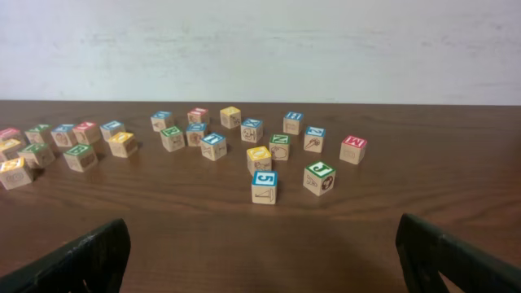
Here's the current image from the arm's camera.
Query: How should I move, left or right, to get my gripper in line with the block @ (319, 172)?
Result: right
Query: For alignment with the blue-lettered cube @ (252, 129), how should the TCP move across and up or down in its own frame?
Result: left by 1.1 cm, down by 9.3 cm
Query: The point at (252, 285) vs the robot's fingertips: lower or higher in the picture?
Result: lower
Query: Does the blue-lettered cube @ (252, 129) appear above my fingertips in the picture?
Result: yes
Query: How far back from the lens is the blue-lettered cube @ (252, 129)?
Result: approx. 45.4 cm
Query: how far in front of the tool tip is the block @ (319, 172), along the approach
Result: approx. 22.7 cm
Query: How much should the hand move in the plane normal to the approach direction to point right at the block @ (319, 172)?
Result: right by 7.8 cm, down by 10.4 cm
